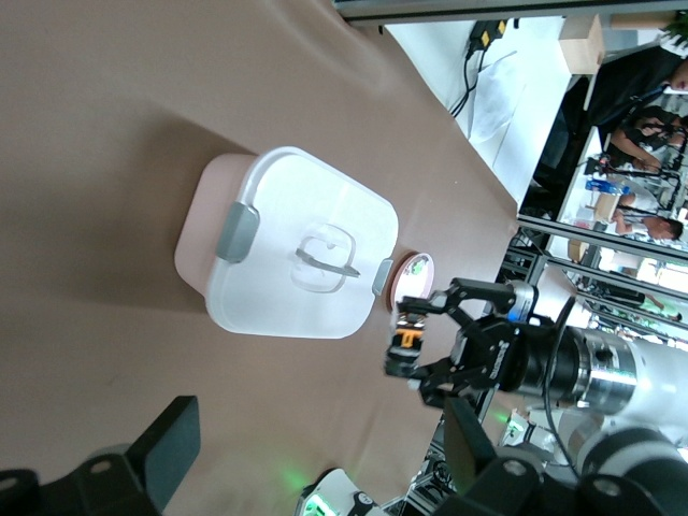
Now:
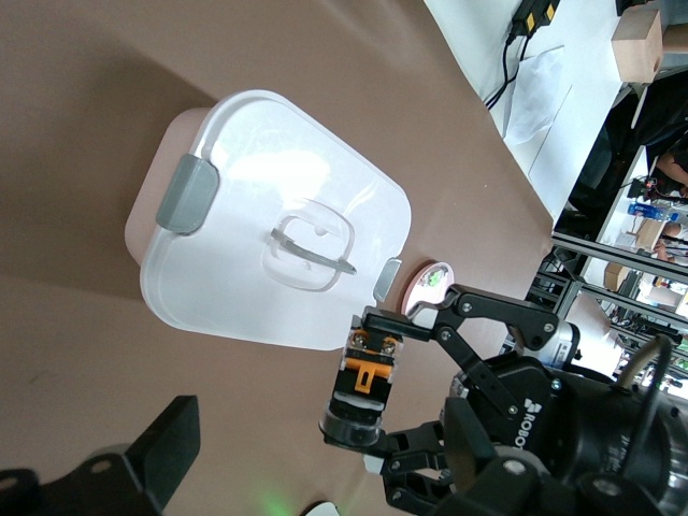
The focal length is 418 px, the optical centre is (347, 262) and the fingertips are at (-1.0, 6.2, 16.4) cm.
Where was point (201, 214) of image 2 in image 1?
[247, 245]
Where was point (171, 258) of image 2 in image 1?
[228, 281]
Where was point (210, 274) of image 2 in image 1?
[254, 289]
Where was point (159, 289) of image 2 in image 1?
[221, 305]
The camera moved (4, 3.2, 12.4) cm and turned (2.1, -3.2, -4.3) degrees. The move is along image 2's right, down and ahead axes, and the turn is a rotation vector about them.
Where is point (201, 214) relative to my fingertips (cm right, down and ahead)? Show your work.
In image 1: (247, 245)
Lens distortion: small
Corrected for the turn = (247, 245) rotated by (-2.1, 3.2, 4.3) degrees = (272, 254)
Shift in x = 272 - 201 = 71 px
Pixels from centre = 272 - 347 = -75 px
Depth = (focal length * move right - pixels from centre * move ahead) / shift = (418 * 4 - (-75) * 12.4) / 71 = (1672 - (-930)) / 71 = 2602 / 71 = 36.6 cm
Right of the camera = (x - centre x) * depth / focal length = (201 - 347) * 36.6 / 418 = -12.8 cm
Down from the camera = (y - centre y) * depth / focal length = (214 - 262) * 36.6 / 418 = -4.2 cm
From the fingertips = (right, down, depth) - fingertips = (-12.8, -4.2, 36.6) - (-1.0, 6.2, 16.4) = (-11.8, -10.4, 20.2) cm
Between the fingers? no
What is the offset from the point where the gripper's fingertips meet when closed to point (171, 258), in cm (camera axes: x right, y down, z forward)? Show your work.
In image 1: (228, 281)
Lens distortion: small
Corrected for the turn = (228, 281) rotated by (-2.1, 3.2, 4.3) degrees = (251, 288)
Shift in x = 251 - 171 = 80 px
Pixels from centre = 251 - 347 = -96 px
Depth = (focal length * move right - pixels from centre * move ahead) / shift = (418 * 4 - (-96) * 12.4) / 80 = (1672 - (-1190.4)) / 80 = 2862.4 / 80 = 35.8 cm
Right of the camera = (x - centre x) * depth / focal length = (171 - 347) * 35.8 / 418 = -15.1 cm
Down from the camera = (y - centre y) * depth / focal length = (258 - 262) * 35.8 / 418 = -0.3 cm
From the fingertips = (right, down, depth) - fingertips = (-15.1, -0.3, 35.8) - (-1.0, 6.2, 16.4) = (-14.1, -6.5, 19.4) cm
Between the fingers? no
